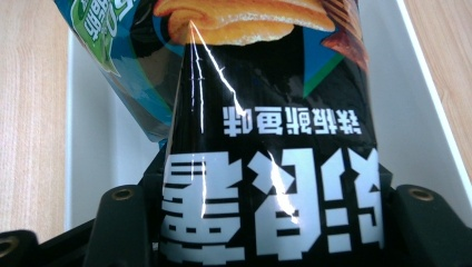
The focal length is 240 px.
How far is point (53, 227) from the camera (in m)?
0.155
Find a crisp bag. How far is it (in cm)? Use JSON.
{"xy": [271, 190], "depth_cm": 6.1}
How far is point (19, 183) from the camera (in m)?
0.158
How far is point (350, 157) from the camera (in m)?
0.065
